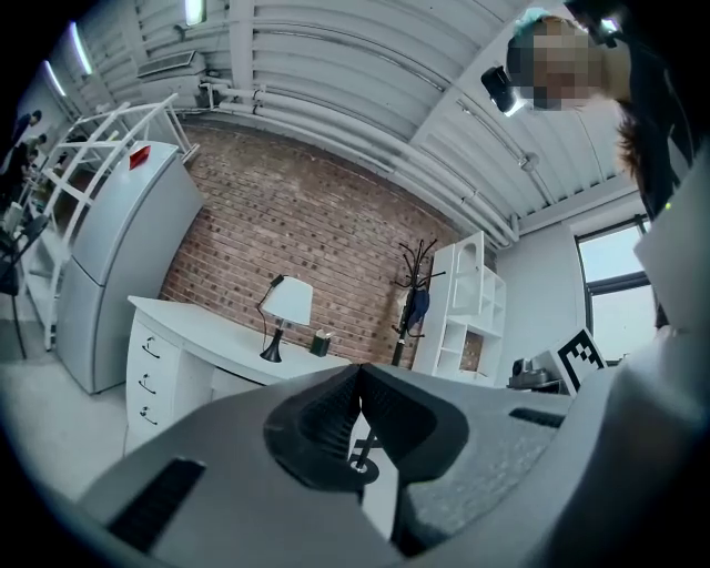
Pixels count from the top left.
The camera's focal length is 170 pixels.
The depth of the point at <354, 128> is 121.1 cm.
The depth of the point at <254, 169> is 120.9 cm.
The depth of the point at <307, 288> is 69.6 cm.
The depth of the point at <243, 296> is 105.5 cm.
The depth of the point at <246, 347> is 66.0 cm.
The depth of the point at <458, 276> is 120.3 cm.
